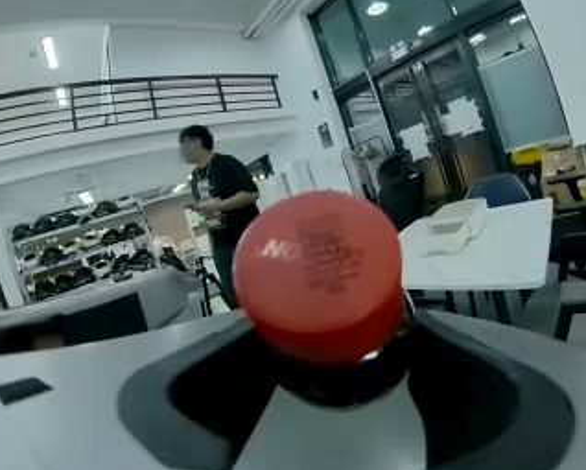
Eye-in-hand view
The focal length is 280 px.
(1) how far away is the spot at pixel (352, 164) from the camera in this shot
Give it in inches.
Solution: The depth is 180.8 in.
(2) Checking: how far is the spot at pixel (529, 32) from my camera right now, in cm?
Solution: Roughly 206.0 cm.
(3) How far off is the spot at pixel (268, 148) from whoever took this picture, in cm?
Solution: I'd estimate 660.4 cm.
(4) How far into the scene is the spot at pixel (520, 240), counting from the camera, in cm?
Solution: Looks like 70.2 cm.
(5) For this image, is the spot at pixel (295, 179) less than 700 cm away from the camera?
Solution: yes
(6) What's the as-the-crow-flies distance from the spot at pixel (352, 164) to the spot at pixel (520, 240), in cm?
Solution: That's roughly 409.4 cm.
